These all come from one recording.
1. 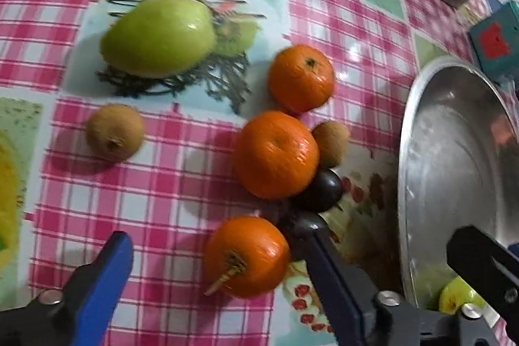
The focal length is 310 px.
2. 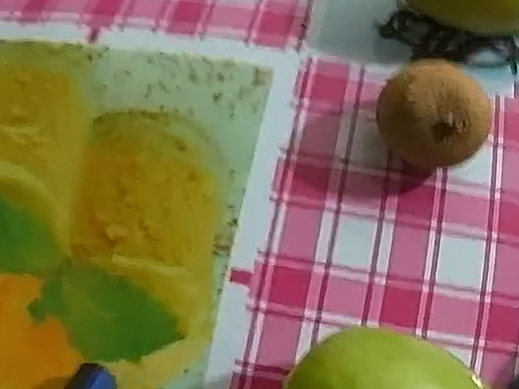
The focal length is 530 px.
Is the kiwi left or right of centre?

Right

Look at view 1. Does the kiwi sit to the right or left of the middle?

Left

